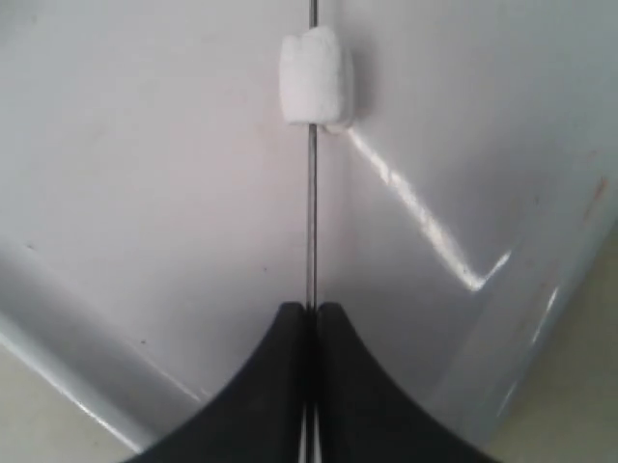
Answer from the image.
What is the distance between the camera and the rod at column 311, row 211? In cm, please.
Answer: Estimated at 13.2 cm.
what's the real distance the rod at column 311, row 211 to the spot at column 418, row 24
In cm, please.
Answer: 6.4 cm or so.
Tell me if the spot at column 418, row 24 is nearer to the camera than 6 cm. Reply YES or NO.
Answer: NO
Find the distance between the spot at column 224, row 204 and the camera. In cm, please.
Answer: Maybe 13.3 cm.
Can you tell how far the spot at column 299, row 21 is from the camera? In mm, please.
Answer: Looks like 139 mm.
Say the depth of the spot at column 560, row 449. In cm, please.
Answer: Roughly 12.9 cm from the viewpoint.
